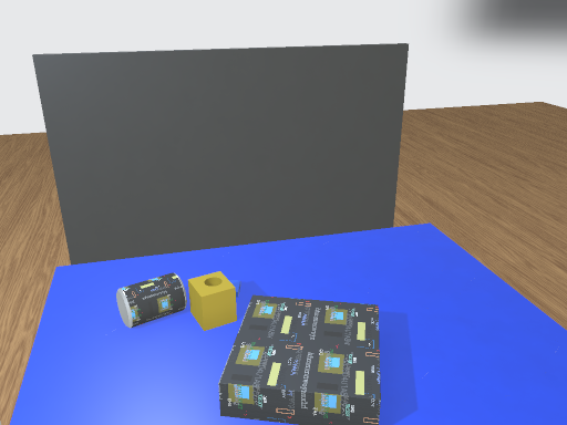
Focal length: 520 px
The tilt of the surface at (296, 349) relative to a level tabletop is 0°.
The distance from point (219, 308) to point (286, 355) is 8.0 in.
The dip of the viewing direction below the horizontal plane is 23°.
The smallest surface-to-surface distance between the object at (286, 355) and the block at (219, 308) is 1.2 in.
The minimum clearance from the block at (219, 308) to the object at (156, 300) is 0.3 in.
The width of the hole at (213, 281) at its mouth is 1.3 in.
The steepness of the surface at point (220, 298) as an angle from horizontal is 89°.
